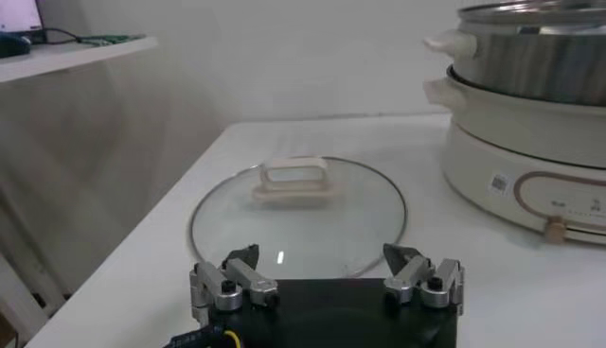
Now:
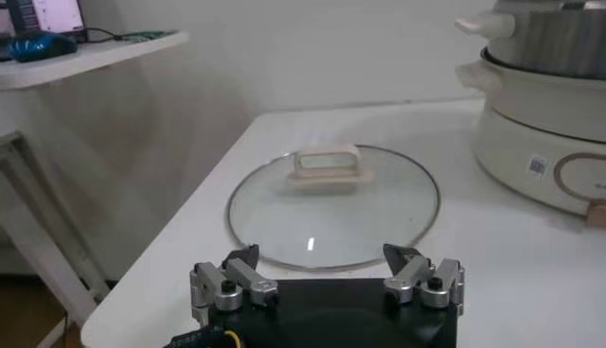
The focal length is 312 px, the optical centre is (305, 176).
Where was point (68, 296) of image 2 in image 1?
[16, 316]
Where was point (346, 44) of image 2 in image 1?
[319, 56]
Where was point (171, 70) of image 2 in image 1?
[139, 75]
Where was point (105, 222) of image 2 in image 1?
[64, 233]
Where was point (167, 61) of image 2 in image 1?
[134, 67]
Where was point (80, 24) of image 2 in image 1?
[38, 23]
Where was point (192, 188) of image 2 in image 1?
[160, 198]
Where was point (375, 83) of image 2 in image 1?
[347, 96]
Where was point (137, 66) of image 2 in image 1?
[102, 70]
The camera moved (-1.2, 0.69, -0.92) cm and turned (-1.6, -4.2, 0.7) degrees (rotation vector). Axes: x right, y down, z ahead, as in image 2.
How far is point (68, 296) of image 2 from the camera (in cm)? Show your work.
Match in image 1: (16, 316)
Lens distortion: small
Without the rotation = (16, 316) rotated by (1.6, 4.2, -0.7) degrees = (60, 301)
Parallax in x = 60 - 68 = -8 px, too small to triangulate
Depth by eye ≈ 87.7 cm
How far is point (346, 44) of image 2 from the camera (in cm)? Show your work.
Match in image 1: (319, 56)
Lens distortion: small
Without the rotation = (319, 56) rotated by (1.6, 4.2, -0.7) degrees = (341, 45)
Parallax in x = 341 - 346 = -5 px, too small to triangulate
Depth by eye ≈ 67.4 cm
